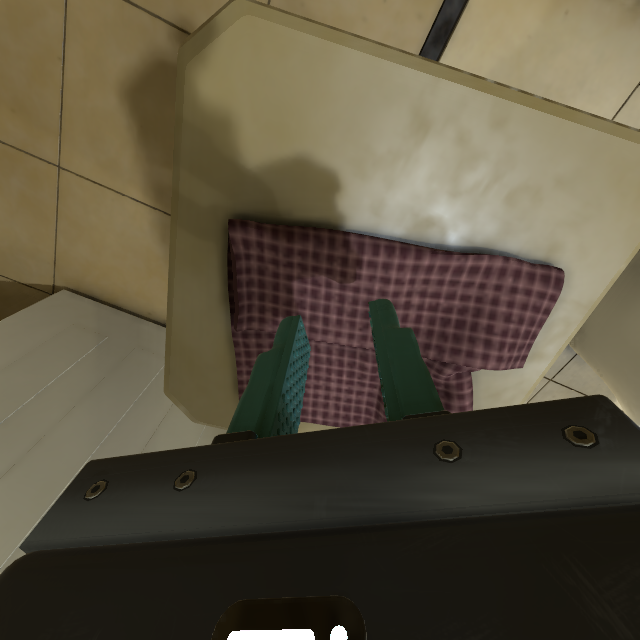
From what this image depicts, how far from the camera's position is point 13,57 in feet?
1.851

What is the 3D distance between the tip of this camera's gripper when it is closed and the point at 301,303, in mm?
56

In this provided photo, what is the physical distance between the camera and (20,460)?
43.9 centimetres

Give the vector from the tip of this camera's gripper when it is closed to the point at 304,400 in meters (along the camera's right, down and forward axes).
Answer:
(-0.021, 0.060, 0.093)

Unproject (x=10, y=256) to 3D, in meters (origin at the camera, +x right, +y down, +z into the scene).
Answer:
(-0.722, -0.148, 0.739)

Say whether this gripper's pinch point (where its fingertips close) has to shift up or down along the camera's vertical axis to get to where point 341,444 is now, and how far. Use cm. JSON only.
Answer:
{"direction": "down", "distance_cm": 2.1}

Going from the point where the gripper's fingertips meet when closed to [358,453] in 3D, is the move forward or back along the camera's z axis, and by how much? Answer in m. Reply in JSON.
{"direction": "back", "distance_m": 0.094}

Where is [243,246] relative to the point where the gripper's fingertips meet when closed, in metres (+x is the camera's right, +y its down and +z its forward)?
(-0.053, -0.045, 0.030)

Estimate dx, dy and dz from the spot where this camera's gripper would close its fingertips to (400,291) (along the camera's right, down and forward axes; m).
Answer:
(0.040, -0.020, 0.042)

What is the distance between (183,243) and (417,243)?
0.471ft

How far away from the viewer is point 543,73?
54.4 centimetres

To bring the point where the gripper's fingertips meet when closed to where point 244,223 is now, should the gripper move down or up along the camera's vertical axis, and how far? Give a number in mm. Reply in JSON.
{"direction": "up", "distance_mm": 57}

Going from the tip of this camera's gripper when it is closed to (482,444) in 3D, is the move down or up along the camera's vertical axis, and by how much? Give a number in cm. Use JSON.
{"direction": "down", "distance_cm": 1.9}

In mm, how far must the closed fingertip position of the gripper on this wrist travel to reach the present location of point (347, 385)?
97

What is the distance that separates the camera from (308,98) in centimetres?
16.0

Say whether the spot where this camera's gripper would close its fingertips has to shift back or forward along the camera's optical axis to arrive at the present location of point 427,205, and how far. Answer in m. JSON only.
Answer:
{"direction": "forward", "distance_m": 0.028}

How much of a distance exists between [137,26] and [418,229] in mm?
675

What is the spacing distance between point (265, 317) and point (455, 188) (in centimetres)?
13.5

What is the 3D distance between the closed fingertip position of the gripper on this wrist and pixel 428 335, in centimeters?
7.9

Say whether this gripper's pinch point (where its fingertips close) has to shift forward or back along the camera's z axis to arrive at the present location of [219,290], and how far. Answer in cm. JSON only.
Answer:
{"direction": "forward", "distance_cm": 5.8}
